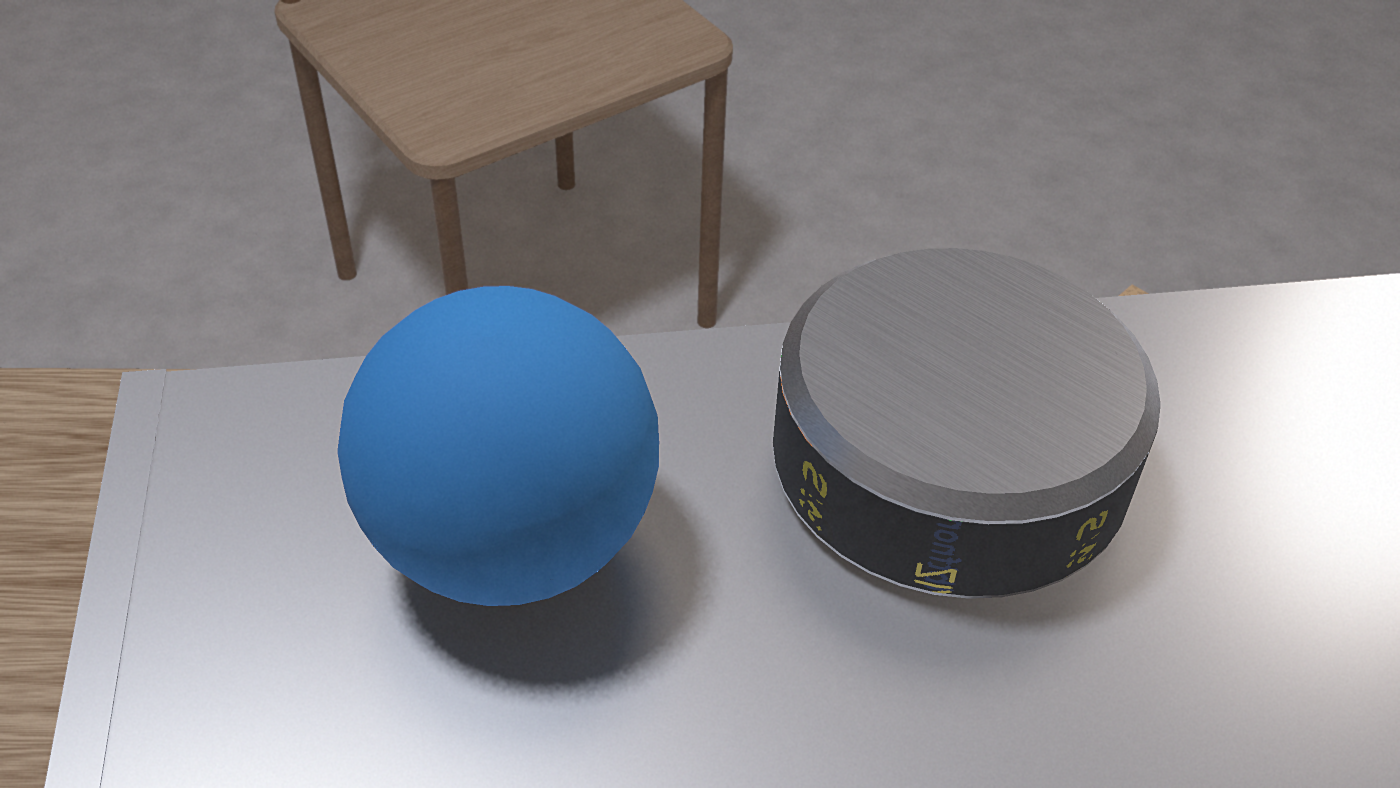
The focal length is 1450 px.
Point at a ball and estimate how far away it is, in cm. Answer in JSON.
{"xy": [498, 446], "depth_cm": 27.2}
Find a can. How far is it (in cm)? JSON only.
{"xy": [962, 421], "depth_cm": 31.1}
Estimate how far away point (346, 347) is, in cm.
203.3
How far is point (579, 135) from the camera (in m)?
2.386
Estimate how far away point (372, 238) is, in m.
2.195
